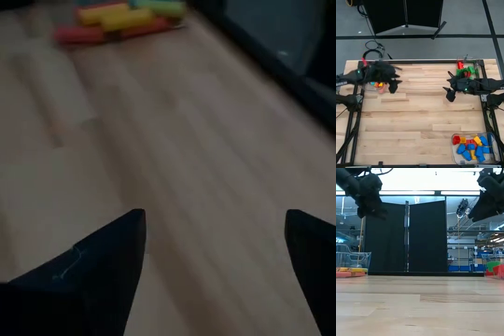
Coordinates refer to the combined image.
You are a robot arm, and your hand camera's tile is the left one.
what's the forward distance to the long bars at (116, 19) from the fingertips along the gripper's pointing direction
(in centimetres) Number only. 41.8
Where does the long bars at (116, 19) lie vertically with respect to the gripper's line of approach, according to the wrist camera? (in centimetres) up 10.8
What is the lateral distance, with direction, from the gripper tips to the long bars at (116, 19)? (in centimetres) left 12.1
